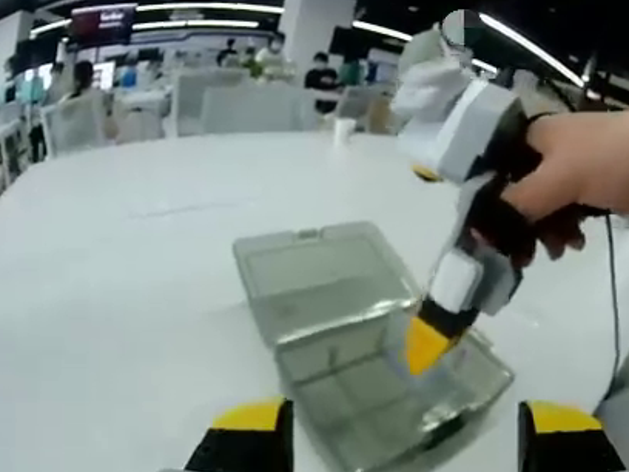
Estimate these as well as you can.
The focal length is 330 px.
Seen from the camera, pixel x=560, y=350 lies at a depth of 29.1 cm.
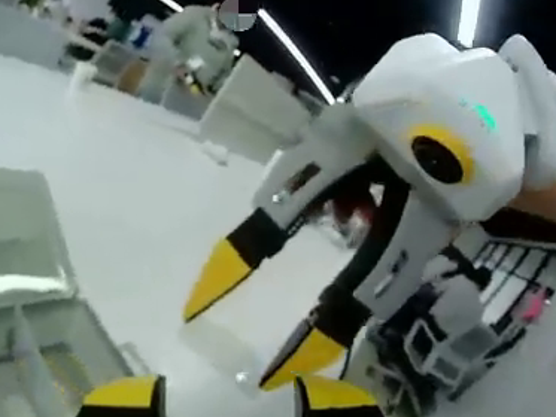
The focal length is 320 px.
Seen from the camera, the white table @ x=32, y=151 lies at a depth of 35.3 cm.
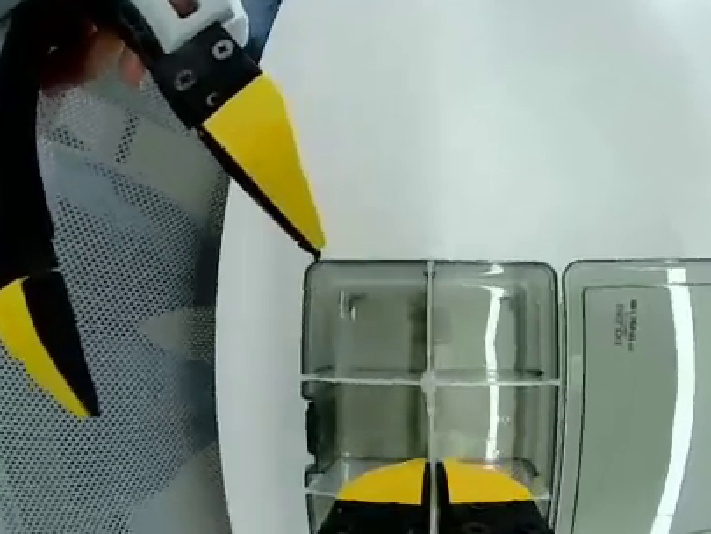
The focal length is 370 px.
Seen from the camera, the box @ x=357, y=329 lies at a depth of 20.7 cm.
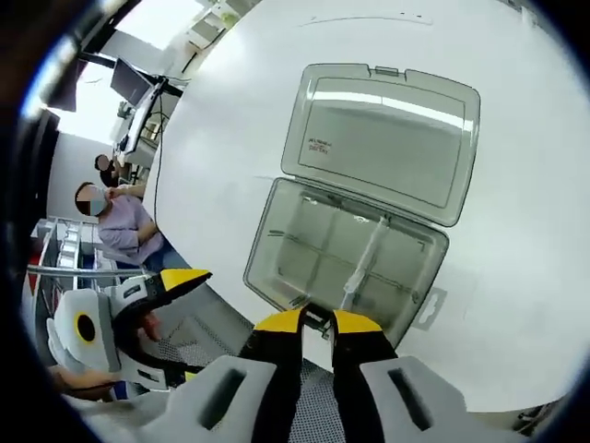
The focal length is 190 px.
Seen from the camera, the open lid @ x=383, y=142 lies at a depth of 14.3 cm.
